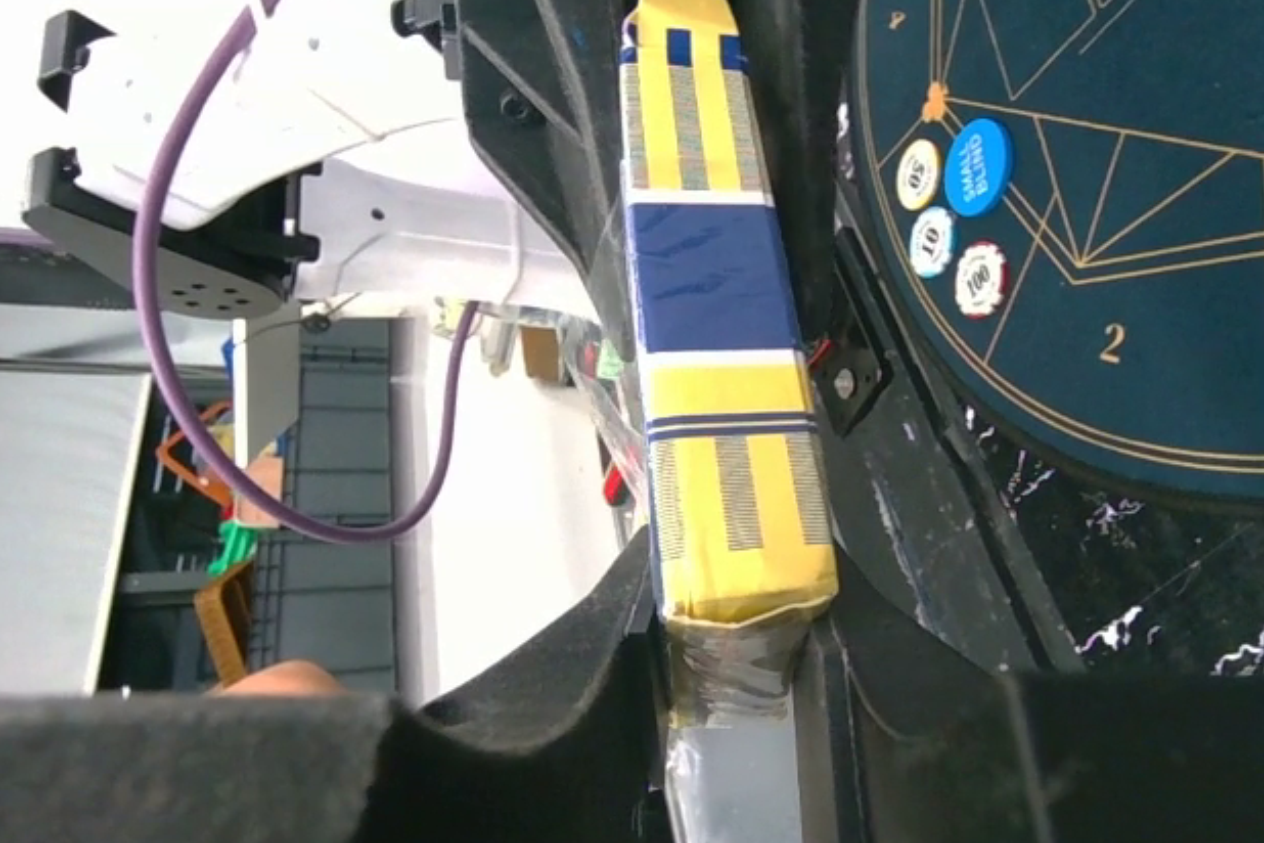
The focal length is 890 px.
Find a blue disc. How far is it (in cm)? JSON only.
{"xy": [980, 156], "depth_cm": 46.4}
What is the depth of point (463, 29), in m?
0.172
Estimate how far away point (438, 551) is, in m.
2.216
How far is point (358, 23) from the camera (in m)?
0.305
